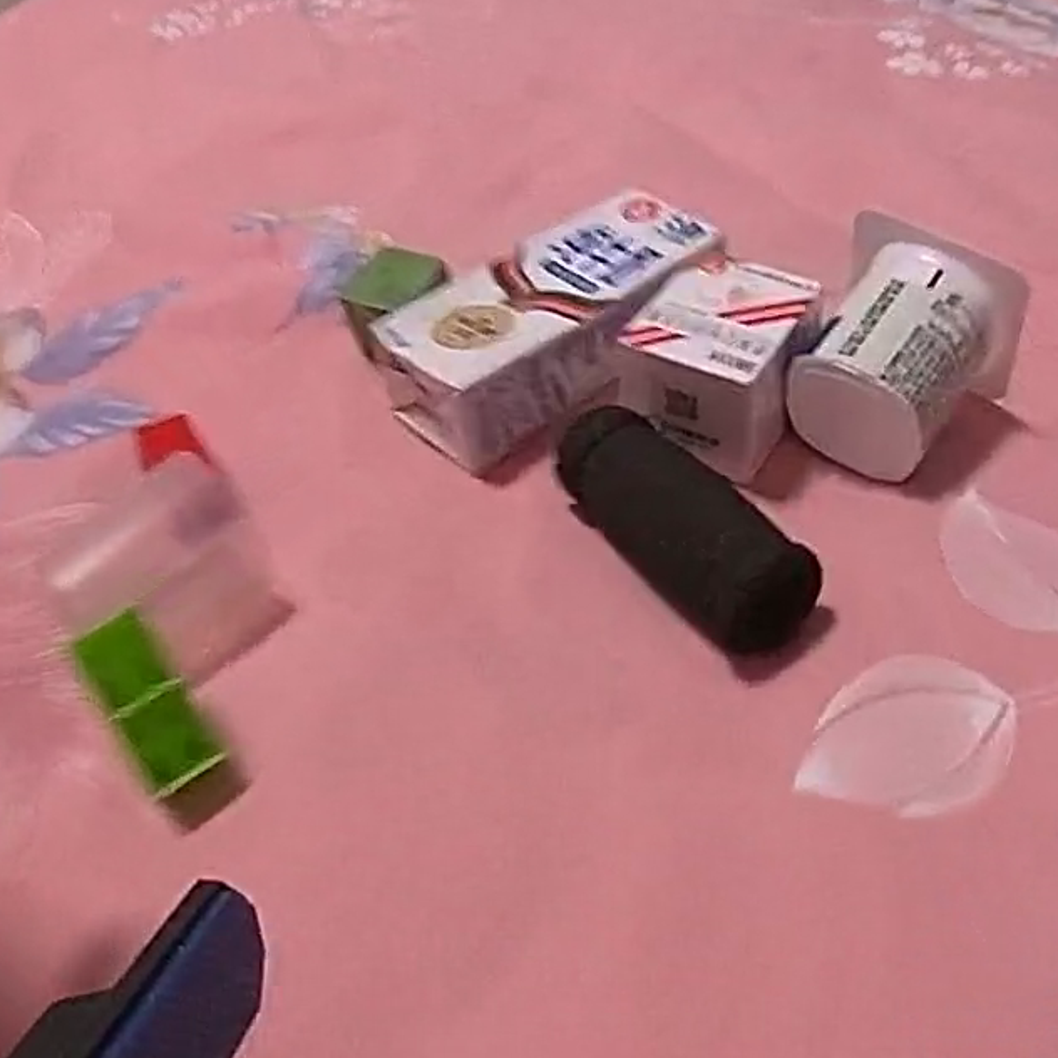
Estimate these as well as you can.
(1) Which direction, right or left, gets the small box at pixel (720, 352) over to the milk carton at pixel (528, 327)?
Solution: Left
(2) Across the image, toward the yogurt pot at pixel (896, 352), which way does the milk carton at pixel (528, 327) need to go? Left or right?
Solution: Right
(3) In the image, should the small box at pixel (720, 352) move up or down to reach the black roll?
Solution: Down
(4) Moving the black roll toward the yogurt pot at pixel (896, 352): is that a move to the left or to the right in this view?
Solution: Right
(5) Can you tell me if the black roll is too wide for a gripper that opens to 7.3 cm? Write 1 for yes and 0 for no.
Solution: 0
